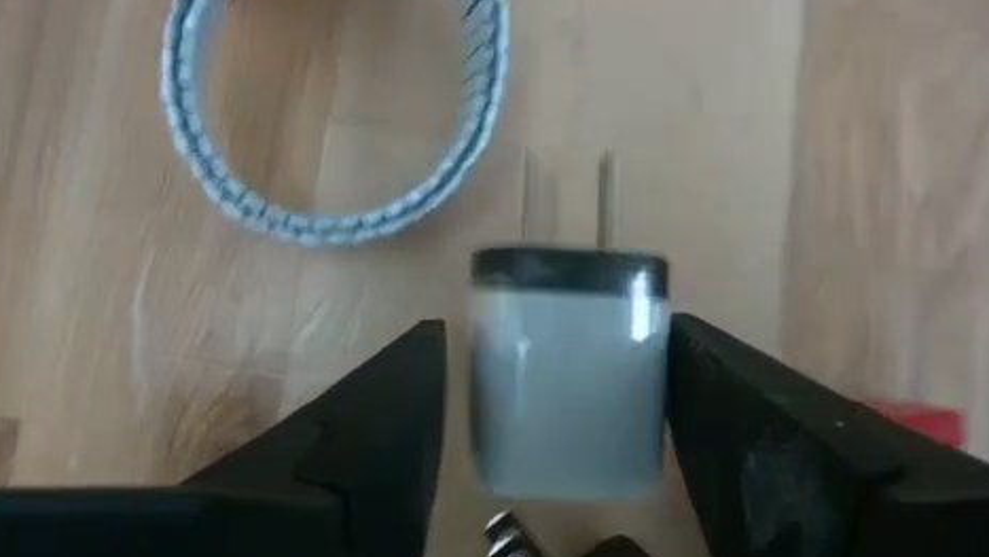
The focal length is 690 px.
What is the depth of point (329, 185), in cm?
12.5
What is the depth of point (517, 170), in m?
0.13
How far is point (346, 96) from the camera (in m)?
0.13
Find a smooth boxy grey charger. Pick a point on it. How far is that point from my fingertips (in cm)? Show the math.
Where the fingertips would meet: pixel (561, 348), depth ~ 11.0 cm
Smooth boxy grey charger: pixel (566, 367), depth ~ 9.4 cm
Forward = object depth - fingertip depth = 9.4 - 11.0 = -1.6 cm
Right of the fingertips ~ -0.1 cm
Down from the fingertips ~ 0.0 cm
Distance = sqrt(forward**2 + right**2 + down**2) = sqrt((-1.6)**2 + (-0.1)**2 + 0.0**2) = 1.6 cm
